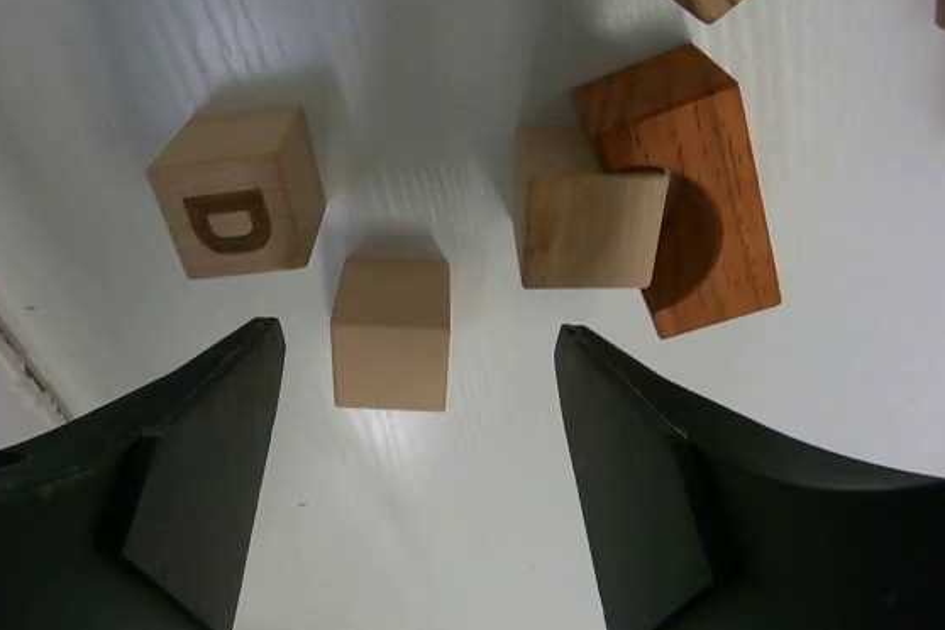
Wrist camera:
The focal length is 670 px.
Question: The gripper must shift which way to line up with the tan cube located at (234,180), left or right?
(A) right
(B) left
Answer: B

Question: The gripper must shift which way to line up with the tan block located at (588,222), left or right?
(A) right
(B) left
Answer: A

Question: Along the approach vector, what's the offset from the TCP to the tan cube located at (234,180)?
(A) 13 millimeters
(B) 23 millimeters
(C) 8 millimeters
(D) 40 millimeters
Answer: B

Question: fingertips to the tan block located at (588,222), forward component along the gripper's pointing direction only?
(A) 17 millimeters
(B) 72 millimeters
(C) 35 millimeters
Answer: A

